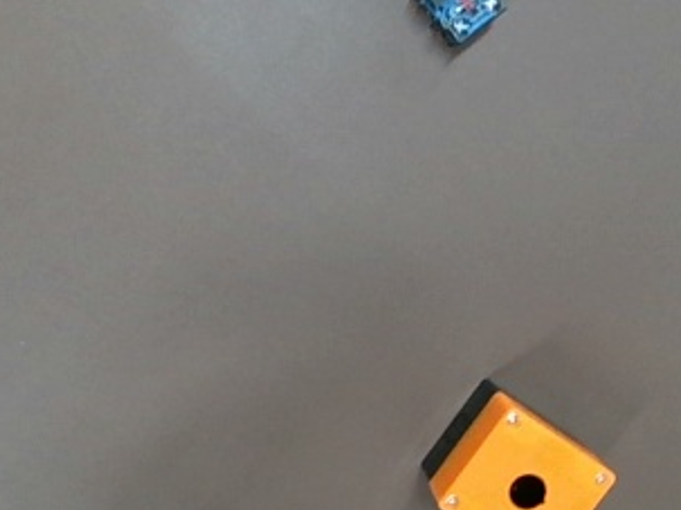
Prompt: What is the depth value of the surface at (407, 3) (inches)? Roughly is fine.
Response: 20in, roughly.

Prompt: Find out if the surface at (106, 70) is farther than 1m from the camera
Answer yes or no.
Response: No

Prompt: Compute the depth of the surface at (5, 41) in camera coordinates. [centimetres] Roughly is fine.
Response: Estimated at 50cm.

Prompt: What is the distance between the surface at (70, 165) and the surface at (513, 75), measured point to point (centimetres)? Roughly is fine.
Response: Around 27cm.

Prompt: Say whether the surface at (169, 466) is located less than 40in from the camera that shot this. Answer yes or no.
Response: Yes

